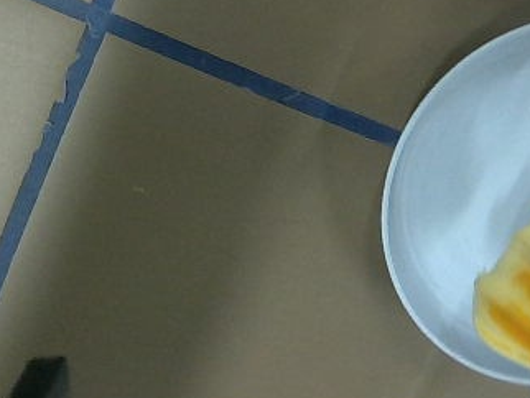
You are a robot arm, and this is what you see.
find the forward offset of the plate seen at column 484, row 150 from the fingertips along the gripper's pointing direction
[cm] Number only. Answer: 25.3
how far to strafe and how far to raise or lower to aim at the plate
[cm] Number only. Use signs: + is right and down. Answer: [12.1, -0.2]
